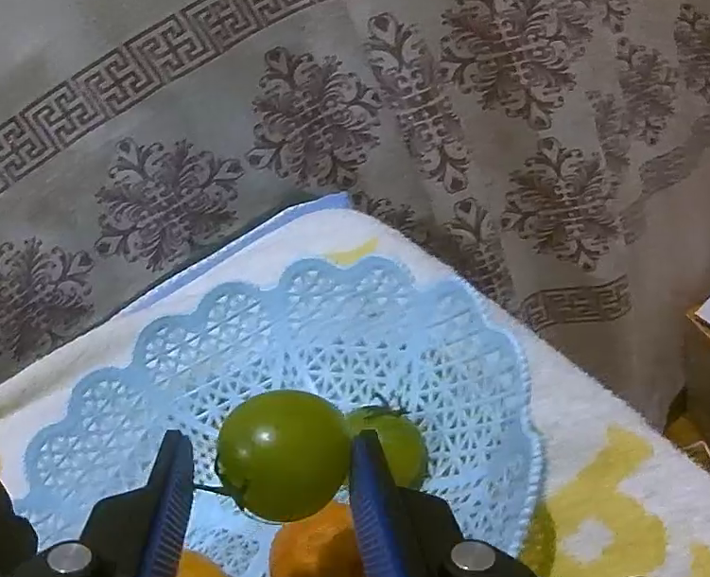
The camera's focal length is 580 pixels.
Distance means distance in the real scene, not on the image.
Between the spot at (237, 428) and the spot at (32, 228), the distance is 16 inches.
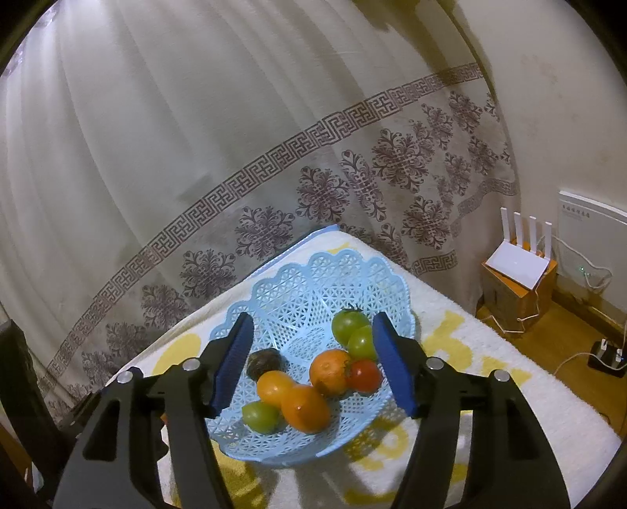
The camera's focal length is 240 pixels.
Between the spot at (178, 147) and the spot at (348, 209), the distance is 15 inches.
